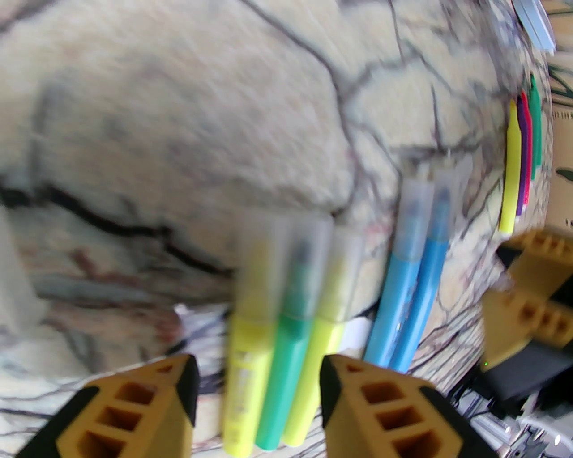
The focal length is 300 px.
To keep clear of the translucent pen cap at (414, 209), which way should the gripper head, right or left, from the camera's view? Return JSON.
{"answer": "left"}
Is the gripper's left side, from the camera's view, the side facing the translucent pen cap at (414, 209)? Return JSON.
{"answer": "no"}
